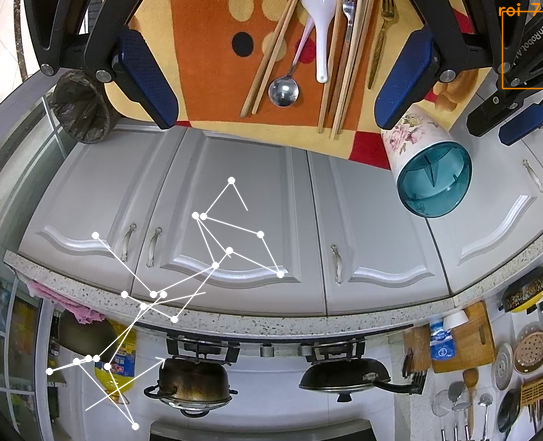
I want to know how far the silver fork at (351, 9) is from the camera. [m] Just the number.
0.177
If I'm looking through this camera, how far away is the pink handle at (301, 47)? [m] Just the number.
0.228
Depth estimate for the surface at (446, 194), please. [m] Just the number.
0.285
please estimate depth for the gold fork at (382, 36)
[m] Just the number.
0.204
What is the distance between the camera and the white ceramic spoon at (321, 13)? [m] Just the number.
0.187
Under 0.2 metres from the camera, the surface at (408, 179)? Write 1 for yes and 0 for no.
0
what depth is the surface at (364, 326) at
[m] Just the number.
0.470
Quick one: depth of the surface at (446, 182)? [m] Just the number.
0.285
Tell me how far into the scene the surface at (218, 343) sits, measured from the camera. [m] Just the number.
0.629
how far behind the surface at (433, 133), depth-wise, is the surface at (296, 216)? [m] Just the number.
0.417
